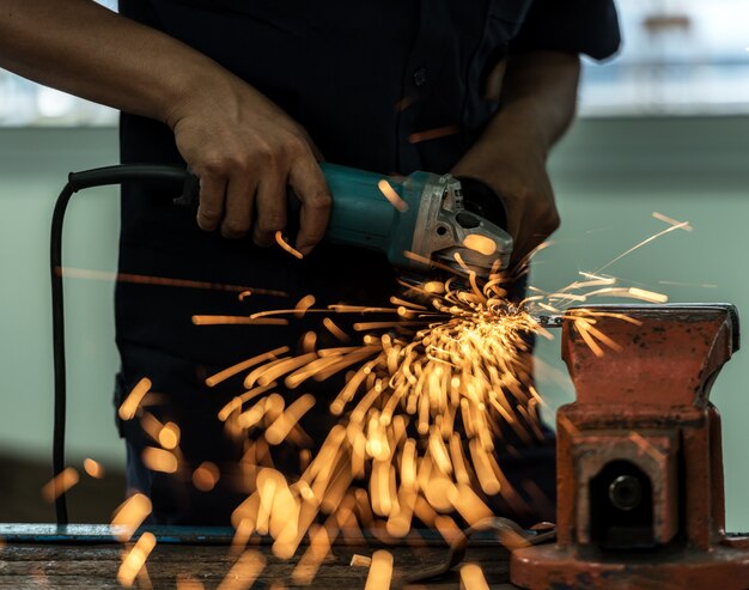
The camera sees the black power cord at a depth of 146 centimeters.
